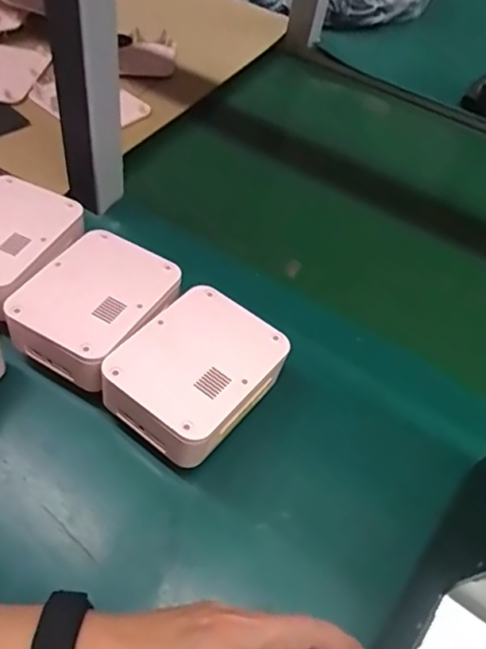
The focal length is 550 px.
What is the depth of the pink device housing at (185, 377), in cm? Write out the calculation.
Edges: (248, 310), (133, 431)
True size: about 13.3 cm
Apparent size = sqrt((248 - 133)^2 + (431 - 310)^2) = 167 px
Depth = focal length * true size / apparent size = 550 * 13.3 / 167 = 43.8 cm
